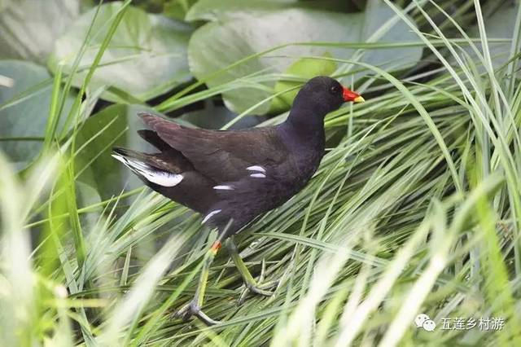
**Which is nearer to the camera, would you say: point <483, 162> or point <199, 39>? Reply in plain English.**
Of point <483, 162> and point <199, 39>, nearest the camera position is point <483, 162>.

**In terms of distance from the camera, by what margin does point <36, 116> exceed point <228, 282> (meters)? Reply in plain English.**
From the viewpoint, point <36, 116> is farther than point <228, 282> by approximately 0.29 m.

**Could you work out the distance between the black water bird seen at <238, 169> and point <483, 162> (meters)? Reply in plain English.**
The black water bird seen at <238, 169> and point <483, 162> are 0.25 m apart.

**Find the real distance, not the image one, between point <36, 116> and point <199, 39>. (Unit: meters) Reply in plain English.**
The distance of point <36, 116> from point <199, 39> is about 0.24 m.

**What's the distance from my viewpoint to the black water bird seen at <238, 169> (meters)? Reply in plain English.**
In camera coordinates, the black water bird seen at <238, 169> has a depth of 1.23 m.

